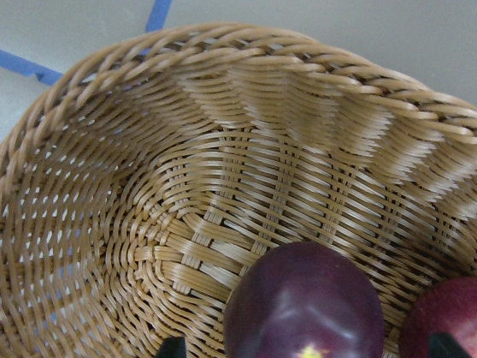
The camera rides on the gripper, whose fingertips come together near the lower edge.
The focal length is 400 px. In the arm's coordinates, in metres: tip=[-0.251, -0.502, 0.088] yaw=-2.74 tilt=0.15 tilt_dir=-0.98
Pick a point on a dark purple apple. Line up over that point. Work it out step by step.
Dark purple apple: pixel (304, 320)
Going straight down, the gripper lands at: (304, 343)
Gap right in the image ≈ 0.000 m
Gap up in the image ≈ 0.009 m
Image right, in the arm's axes = (cos(yaw), sin(yaw)) = (cos(-2.74), sin(-2.74)) = (-0.920, -0.391)
Image up, in the arm's axes = (-sin(yaw), cos(yaw)) = (0.391, -0.920)
Move = gap right × image right + gap up × image up = 0.000 × (-0.920, -0.391) + 0.009 × (0.391, -0.920) = (0.004, -0.008) m
Goal = tip + move = (-0.251, -0.502) + (0.004, -0.008) = (-0.247, -0.510) m
Length of the move = √(0.004² + (-0.008)²) = 0.009 m
Lined up already (within 0.02 m)? 0.009 < 0.02, so yes
